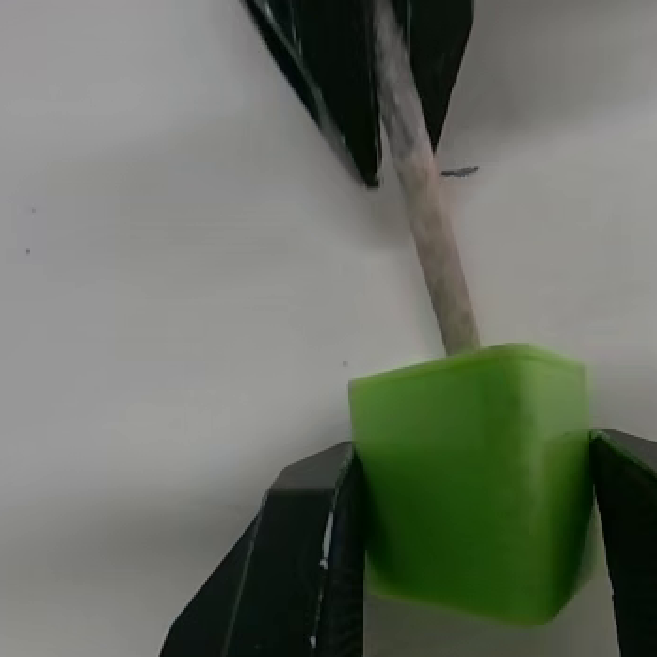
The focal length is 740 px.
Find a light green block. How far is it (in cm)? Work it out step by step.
Position in the image: (469, 441)
Edge pixels: (468, 355), (474, 615)
Apparent size = sqrt((474 - 468)^2 + (615 - 355)^2) = 260 px
True size ≈ 3.0 cm
Distance = focal length * true size / apparent size = 740 * 3.0 / 260 = 8.5 cm
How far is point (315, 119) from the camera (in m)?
0.097
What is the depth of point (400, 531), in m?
0.091
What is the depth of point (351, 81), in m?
0.091
